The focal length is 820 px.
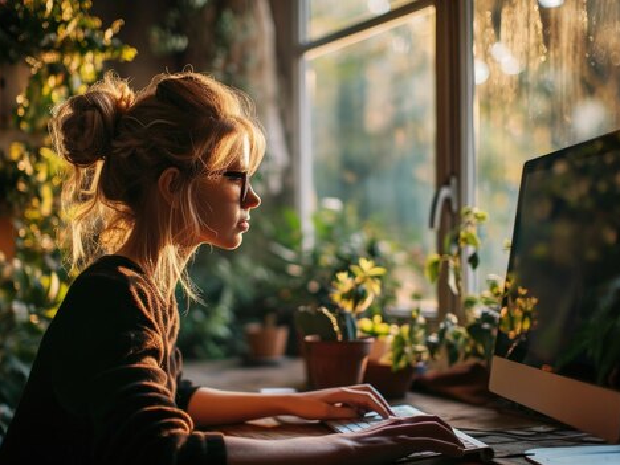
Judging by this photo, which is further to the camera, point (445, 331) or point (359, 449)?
point (445, 331)

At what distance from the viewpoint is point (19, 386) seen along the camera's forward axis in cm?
285

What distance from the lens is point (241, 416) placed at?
170 centimetres

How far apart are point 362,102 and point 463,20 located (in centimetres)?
88

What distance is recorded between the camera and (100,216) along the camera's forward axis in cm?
172

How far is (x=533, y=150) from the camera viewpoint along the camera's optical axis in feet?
7.46

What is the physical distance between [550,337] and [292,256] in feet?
6.65

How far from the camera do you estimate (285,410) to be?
66.1 inches

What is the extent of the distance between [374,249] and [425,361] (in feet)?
2.56

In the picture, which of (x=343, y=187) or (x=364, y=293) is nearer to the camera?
(x=364, y=293)

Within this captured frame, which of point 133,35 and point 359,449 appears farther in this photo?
point 133,35

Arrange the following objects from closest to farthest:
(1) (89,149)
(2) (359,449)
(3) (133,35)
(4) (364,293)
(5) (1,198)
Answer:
(2) (359,449), (1) (89,149), (4) (364,293), (5) (1,198), (3) (133,35)

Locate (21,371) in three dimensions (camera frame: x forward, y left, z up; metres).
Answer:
(2.75, 0.98, -0.47)

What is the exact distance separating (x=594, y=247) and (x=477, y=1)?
4.59 feet

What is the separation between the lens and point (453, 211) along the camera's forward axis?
2.59 m

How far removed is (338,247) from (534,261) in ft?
5.73

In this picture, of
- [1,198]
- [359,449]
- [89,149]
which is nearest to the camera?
[359,449]

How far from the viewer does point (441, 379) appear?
2.10 m

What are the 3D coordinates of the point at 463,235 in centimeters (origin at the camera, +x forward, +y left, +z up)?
(216, -40, -1)

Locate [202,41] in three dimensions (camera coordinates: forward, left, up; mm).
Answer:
(3668, 487, 860)

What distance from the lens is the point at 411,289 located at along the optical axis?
3046mm

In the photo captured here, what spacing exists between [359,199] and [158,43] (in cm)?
116

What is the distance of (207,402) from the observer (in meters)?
1.71
